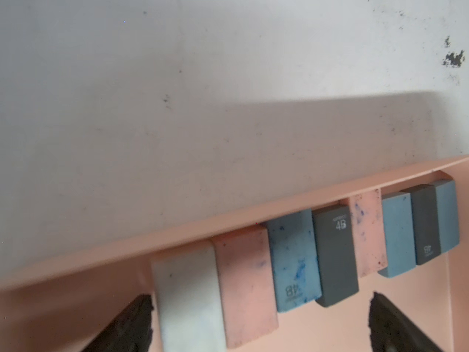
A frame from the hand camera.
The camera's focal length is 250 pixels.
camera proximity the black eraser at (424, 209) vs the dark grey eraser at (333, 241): the dark grey eraser
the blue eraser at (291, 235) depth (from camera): 0.12 m
